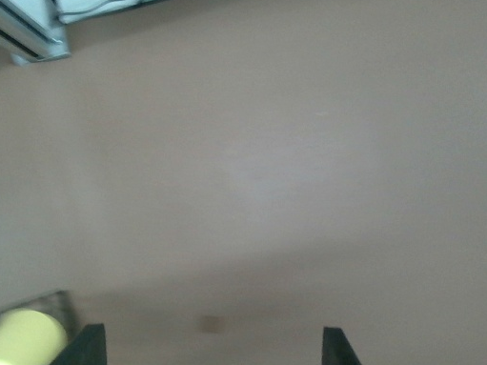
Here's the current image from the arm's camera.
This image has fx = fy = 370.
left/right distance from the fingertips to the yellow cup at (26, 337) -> 22.4 centimeters to the left, roughly.
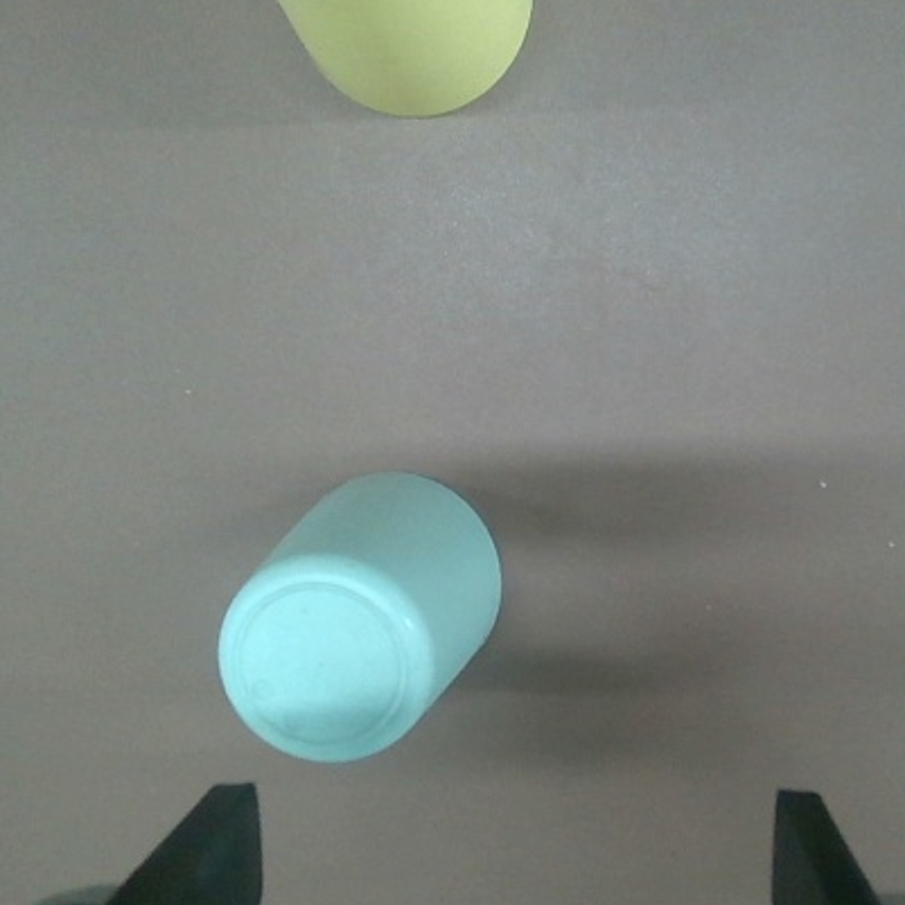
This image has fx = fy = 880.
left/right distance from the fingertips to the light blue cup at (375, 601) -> 4.0 centimeters to the left, roughly.
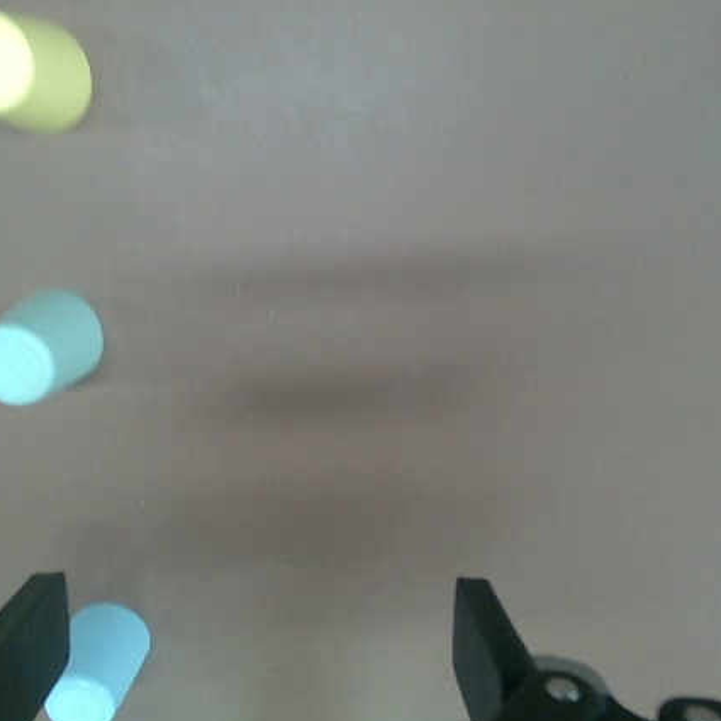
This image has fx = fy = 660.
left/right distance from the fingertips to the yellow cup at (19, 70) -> 16.2 centimeters to the left, roughly.
